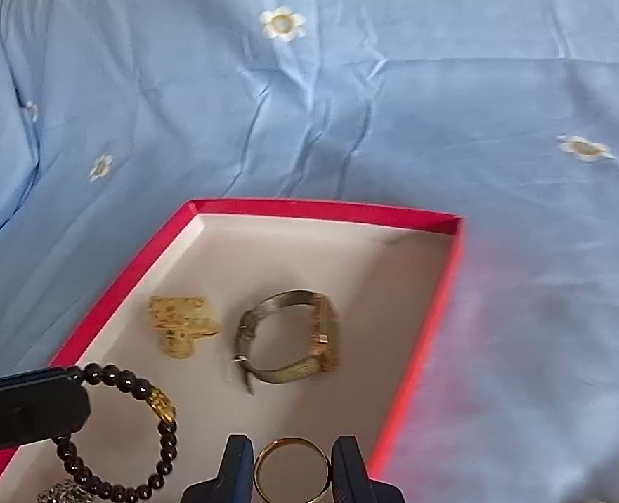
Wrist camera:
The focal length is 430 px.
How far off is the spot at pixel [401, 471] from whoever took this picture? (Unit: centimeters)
16.1
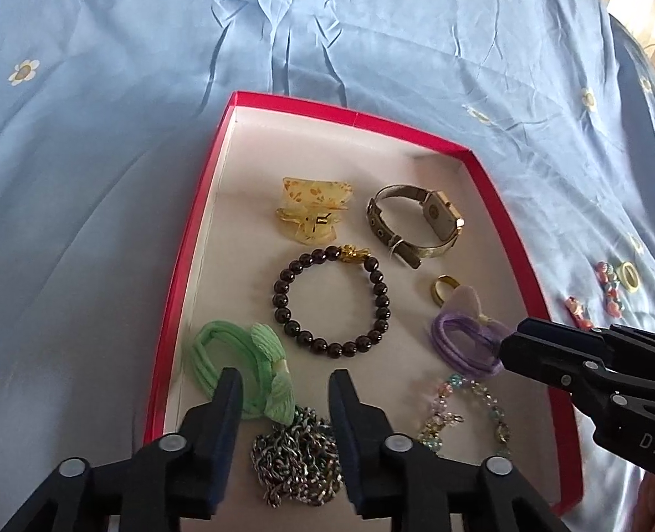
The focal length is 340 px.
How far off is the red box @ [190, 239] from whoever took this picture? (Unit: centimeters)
14.6
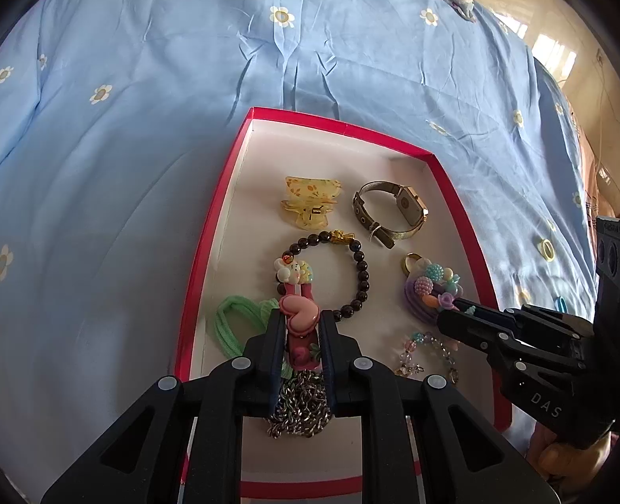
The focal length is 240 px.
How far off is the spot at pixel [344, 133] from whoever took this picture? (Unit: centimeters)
23.1
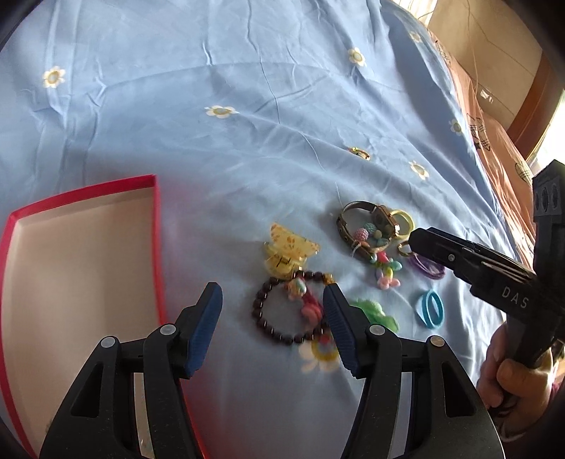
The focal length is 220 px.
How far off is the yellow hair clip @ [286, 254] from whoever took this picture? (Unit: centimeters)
16.0
